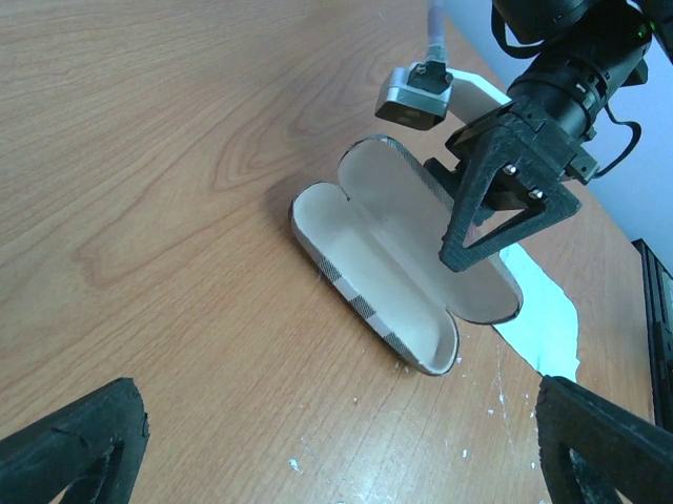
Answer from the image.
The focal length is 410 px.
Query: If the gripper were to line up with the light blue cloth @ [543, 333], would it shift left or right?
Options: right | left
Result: right
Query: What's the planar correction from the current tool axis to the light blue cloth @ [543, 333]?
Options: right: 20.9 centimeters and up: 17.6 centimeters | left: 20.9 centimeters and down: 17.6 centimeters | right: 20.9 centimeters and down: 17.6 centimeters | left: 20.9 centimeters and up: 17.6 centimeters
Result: right: 20.9 centimeters and down: 17.6 centimeters
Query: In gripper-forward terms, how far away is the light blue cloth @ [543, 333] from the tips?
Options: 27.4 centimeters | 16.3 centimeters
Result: 27.4 centimeters
